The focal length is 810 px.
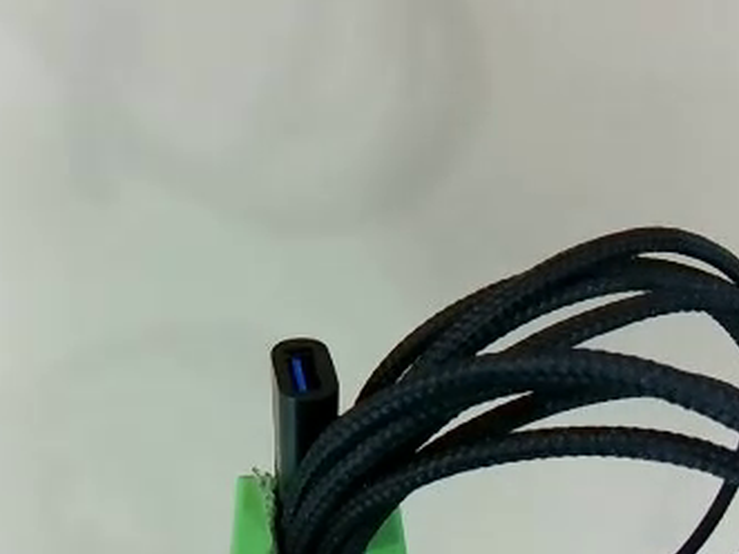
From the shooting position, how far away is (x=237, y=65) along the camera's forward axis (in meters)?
0.256

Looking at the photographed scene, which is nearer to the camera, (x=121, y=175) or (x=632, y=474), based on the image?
(x=121, y=175)

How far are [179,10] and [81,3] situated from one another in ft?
0.110

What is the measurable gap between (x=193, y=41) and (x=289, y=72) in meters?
0.033

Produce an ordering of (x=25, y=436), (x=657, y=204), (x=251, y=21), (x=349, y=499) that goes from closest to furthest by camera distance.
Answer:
(x=349, y=499) → (x=251, y=21) → (x=657, y=204) → (x=25, y=436)

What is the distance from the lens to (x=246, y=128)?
0.861 feet

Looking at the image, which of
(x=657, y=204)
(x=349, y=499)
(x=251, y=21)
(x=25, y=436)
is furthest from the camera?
(x=25, y=436)

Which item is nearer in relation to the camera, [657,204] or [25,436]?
[657,204]

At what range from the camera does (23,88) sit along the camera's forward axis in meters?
0.255

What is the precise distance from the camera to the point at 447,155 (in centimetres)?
26.7

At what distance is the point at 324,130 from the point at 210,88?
40mm

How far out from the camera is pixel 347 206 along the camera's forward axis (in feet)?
0.890

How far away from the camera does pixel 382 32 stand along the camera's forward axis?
0.831 ft

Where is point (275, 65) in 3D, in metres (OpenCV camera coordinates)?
(-0.029, -0.069, 0.256)

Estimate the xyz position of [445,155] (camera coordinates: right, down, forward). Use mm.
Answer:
(25, -40, 266)

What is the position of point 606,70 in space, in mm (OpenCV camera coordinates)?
(80, -69, 258)

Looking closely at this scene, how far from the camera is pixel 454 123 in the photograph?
0.263m

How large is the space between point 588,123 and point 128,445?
8.10 inches

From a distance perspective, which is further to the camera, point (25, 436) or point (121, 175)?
point (25, 436)

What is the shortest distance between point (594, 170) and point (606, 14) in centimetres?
5.3

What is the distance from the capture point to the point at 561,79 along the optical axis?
259mm

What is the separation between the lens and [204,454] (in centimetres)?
30.0

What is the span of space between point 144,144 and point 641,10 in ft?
0.567
